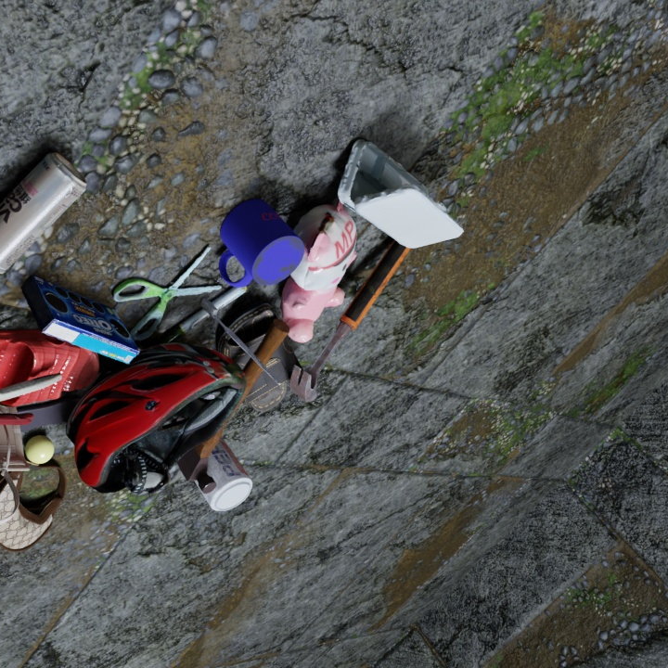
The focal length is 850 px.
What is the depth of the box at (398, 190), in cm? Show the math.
Opposite edges: (350, 151), (460, 235)
Real size across the line of sight ≈ 19.1 cm
Apparent size = √((460 - 350)² + (235 - 151)²) = 138 px
Depth = focal length · real size / apparent size = 850 · 19.1 / 138 = 117.6 cm
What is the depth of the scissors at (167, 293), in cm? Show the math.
Opposite edges: (112, 296), (211, 247)
Real size across the line of sight ≈ 14.9 cm
Apparent size = √((211 - 112)² + (296 - 247)²) = 110 px
Depth = focal length · real size / apparent size = 850 · 14.9 / 110 = 115.1 cm
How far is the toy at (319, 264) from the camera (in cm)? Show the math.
Opposite edges: (332, 205), (305, 343)
Real size across the line of sight ≈ 19.9 cm
Apparent size = √((332 - 305)² + (343 - 205)²) = 141 px
Depth = focal length · real size / apparent size = 850 · 19.9 / 141 = 120.0 cm
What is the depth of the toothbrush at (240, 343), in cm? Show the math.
Opposite edges: (201, 304), (276, 382)
Real size across the line of sight ≈ 14.8 cm
Apparent size = √((276 - 201)² + (382 - 304)²) = 108 px
Depth = focal length · real size / apparent size = 850 · 14.8 / 108 = 116.5 cm
